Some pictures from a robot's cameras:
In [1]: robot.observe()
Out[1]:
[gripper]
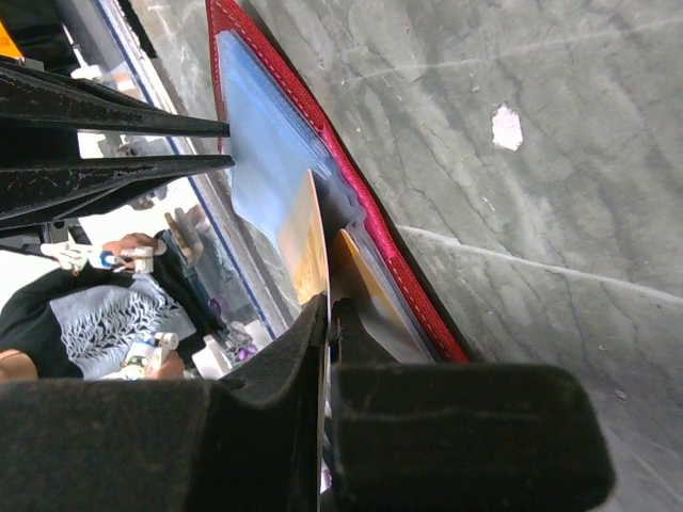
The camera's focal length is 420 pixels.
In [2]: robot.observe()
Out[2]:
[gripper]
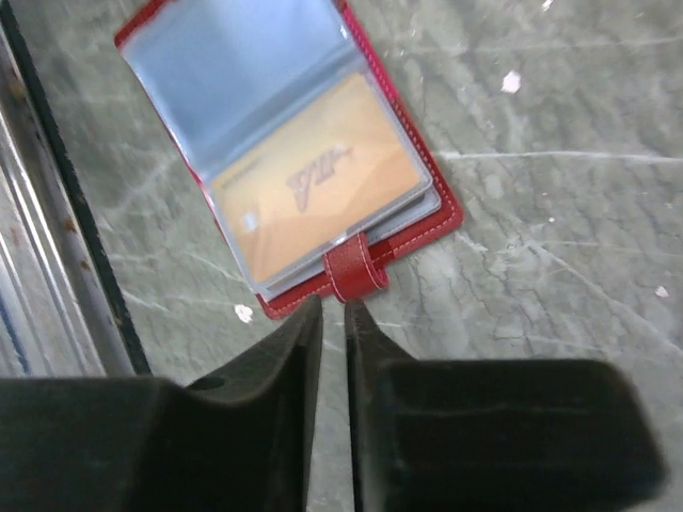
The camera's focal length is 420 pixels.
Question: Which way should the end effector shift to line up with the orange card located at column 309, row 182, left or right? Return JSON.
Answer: {"answer": "left"}

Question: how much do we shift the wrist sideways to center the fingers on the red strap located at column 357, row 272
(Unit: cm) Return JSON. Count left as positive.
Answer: {"left_cm": -0.6}

